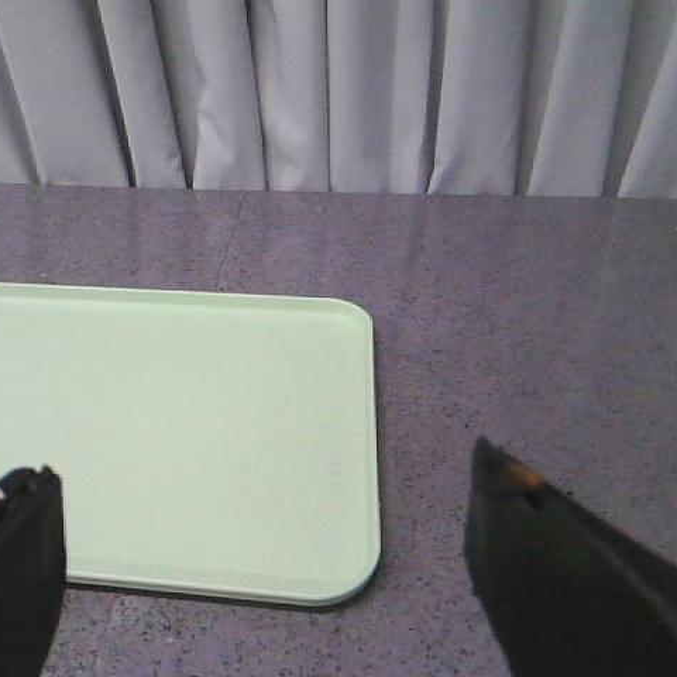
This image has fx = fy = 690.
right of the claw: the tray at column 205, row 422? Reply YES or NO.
NO
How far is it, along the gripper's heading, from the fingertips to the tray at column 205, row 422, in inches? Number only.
11.3
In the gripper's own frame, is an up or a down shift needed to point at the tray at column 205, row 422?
down
